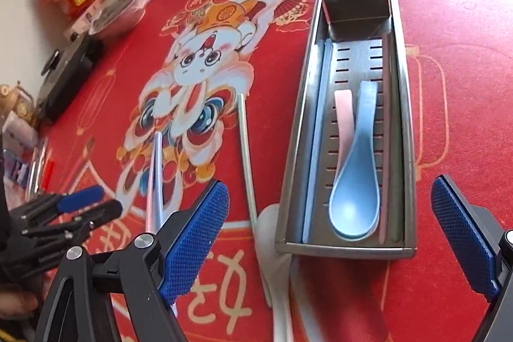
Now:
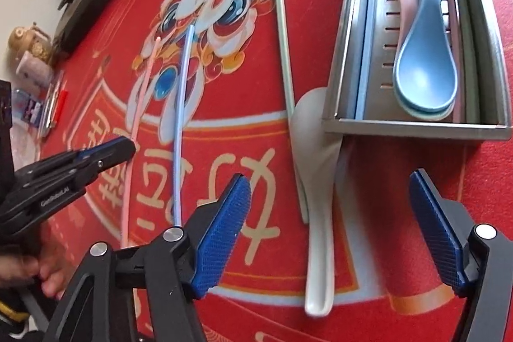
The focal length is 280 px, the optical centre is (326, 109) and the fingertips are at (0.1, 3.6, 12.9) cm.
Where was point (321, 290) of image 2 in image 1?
out of view
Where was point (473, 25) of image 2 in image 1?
[403, 146]
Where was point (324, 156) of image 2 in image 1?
[280, 262]
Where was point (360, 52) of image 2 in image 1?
[307, 175]
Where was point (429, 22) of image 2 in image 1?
[361, 153]
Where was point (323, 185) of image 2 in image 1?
[281, 280]
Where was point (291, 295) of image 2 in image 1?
out of view
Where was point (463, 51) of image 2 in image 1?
[390, 175]
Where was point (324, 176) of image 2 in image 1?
[281, 275]
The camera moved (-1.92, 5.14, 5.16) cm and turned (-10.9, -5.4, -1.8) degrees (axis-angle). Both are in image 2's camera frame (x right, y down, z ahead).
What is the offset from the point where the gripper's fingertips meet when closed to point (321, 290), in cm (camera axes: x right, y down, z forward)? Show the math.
Same point in image 1: out of view, so can't triangulate
Depth by eye ≈ 13.5 cm
Right of the camera ≈ -0.3 cm
Down from the camera ≈ 10.3 cm
From the fingertips = (right, down, depth) - fingertips = (-0.3, 10.3, 13.5) - (0.1, 3.6, 12.9) = (-0.4, 6.7, 0.6) cm
Between the fingers? no
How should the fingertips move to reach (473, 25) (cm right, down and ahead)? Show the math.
Same point in image 1: (403, 146)
Lens distortion: too large to triangulate
Depth by eye ≈ 17.4 cm
Right of the camera ≈ 10.5 cm
Down from the camera ≈ -6.1 cm
From the fingertips = (right, down, depth) - fingertips = (10.5, -6.1, 17.4) - (0.1, 3.6, 12.9) = (10.4, -9.7, 4.5) cm
Between the fingers? no
